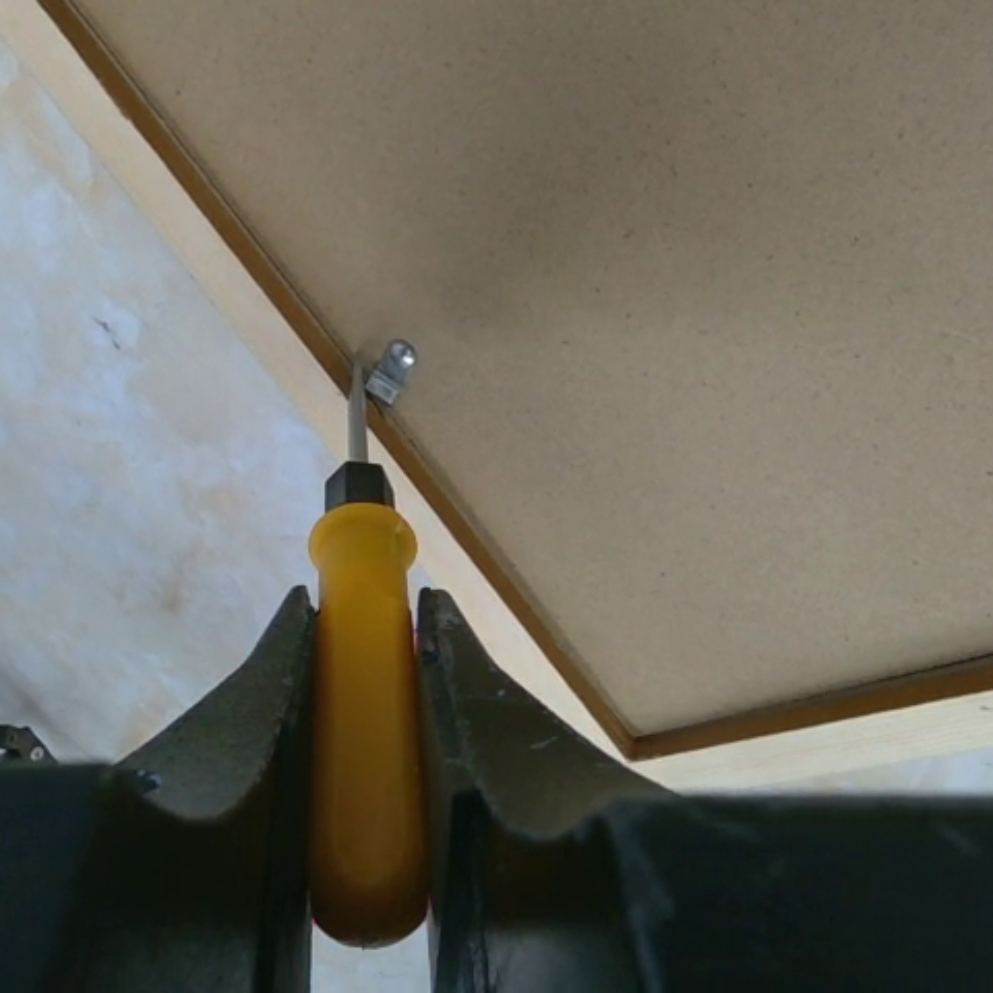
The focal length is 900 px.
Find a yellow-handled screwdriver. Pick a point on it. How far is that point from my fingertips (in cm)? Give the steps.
Where the fingertips would meet: pixel (376, 613), depth ≈ 14.9 cm
Yellow-handled screwdriver: pixel (365, 847), depth ≈ 9.7 cm
Ahead = object depth - fingertip depth = 9.7 - 14.9 = -5.2 cm
Right of the fingertips ≈ -0.1 cm
Down from the fingertips ≈ 1.9 cm
Distance = √(ahead² + right² + down²) = √((-5.2)² + (-0.1)² + 1.9²) = 5.5 cm
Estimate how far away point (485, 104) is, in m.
0.170
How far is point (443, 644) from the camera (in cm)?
12.1
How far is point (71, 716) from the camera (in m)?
0.393
